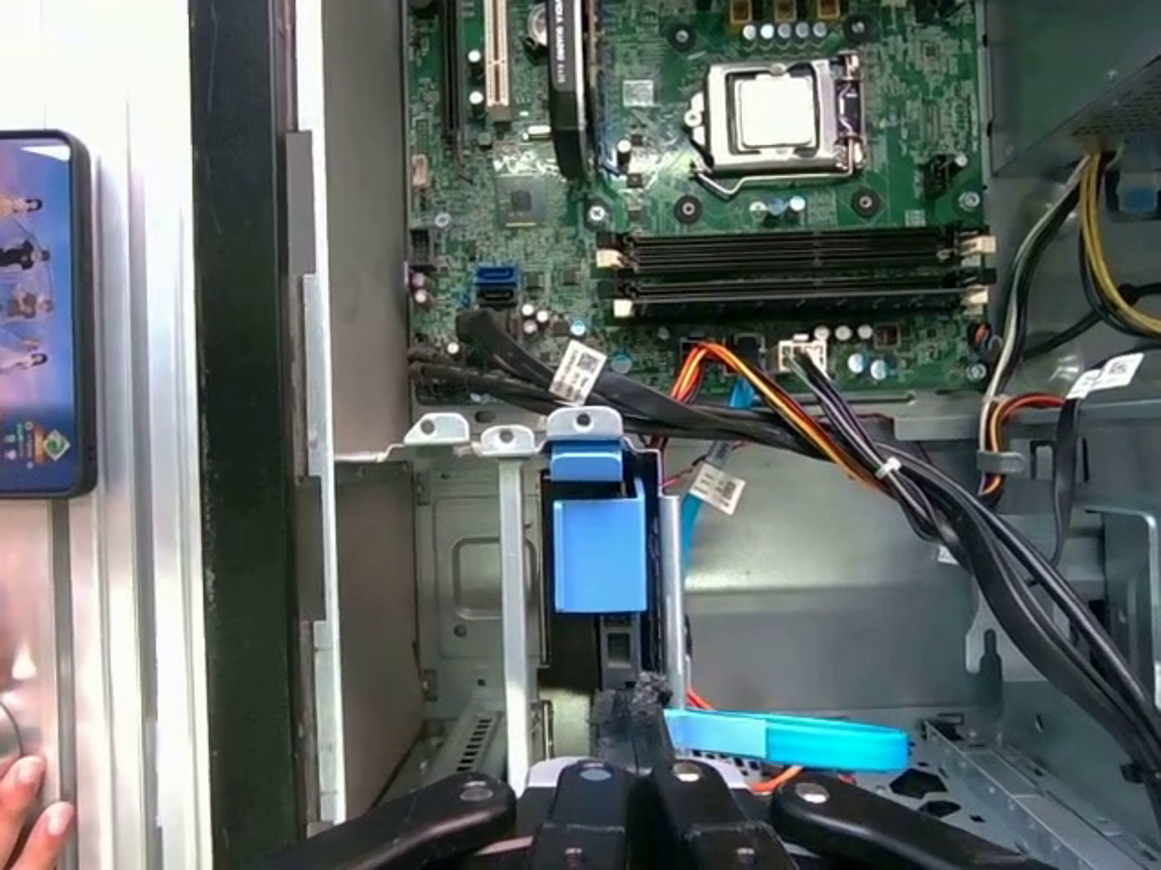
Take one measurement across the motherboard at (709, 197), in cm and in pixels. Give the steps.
Physical span: about 24.3 cm
Edge pixels: (410, 197), (984, 197)
Span in the image = 984 - 410 = 574 px
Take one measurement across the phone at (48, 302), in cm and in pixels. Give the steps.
Physical span: about 16.5 cm
Edge pixels: (48, 131), (48, 497)
Span in the image = 497 - 131 = 366 px
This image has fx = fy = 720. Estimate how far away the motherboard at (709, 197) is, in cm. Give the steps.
Depth = focal length * physical span / span in the image = 720 * 24.3 / 574 = 30.5 cm
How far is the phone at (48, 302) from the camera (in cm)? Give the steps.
Depth = focal length * physical span / span in the image = 720 * 16.5 / 366 = 32.5 cm
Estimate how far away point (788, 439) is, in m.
0.253
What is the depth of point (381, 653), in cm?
25.6
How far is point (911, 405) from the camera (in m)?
0.308
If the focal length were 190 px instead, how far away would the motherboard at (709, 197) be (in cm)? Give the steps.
Depth = focal length * physical span / span in the image = 190 * 24.3 / 574 = 8.0 cm
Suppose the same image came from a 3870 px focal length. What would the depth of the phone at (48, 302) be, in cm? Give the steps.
Depth = focal length * physical span / span in the image = 3870 * 16.5 / 366 = 174.5 cm
